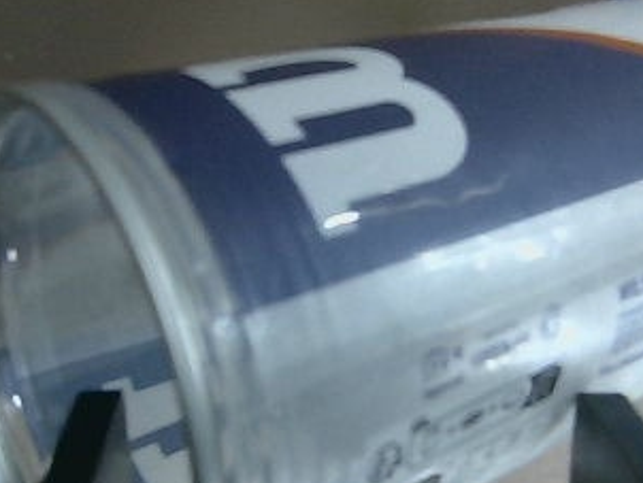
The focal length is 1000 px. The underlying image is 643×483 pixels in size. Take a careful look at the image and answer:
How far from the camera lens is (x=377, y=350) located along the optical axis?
0.385 feet

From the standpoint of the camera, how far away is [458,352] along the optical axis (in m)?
0.125

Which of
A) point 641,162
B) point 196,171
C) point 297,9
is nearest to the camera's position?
point 196,171

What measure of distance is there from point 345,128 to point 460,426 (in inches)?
1.61

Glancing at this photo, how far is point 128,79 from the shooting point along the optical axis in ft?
0.421

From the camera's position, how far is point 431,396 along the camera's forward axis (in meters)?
0.124

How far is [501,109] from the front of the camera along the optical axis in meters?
0.141

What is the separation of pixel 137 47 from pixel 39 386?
6.1cm

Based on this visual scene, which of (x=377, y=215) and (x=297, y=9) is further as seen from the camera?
(x=297, y=9)

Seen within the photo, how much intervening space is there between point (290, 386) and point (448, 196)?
3.4 centimetres

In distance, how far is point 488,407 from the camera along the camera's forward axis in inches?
5.20

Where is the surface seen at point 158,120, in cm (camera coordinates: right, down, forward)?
(-1.9, -1.4, 11.7)

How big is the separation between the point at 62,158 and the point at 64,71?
14mm

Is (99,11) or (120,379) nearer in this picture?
(99,11)

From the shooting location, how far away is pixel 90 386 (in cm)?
17.6

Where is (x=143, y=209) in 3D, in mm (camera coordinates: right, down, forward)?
(-19, -3, 107)

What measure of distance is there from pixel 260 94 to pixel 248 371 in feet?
0.125

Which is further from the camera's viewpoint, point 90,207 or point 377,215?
point 90,207

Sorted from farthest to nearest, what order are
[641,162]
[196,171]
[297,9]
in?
[297,9] > [641,162] > [196,171]

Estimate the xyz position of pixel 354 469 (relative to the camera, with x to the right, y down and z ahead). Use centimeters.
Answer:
(0.4, 2.7, 11.9)

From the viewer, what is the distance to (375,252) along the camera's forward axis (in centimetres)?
11.9

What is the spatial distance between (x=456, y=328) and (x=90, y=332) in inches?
3.04

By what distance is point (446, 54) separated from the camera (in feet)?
0.487
